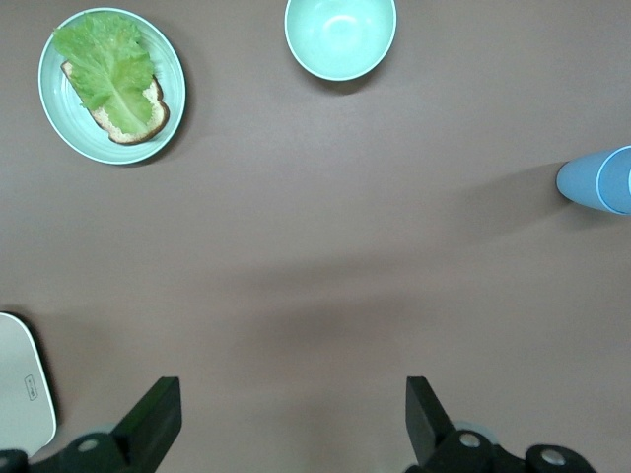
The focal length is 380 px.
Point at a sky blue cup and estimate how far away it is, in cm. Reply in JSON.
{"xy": [595, 179], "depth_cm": 42.8}
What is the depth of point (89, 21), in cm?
49.0
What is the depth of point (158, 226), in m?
0.562
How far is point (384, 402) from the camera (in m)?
0.594
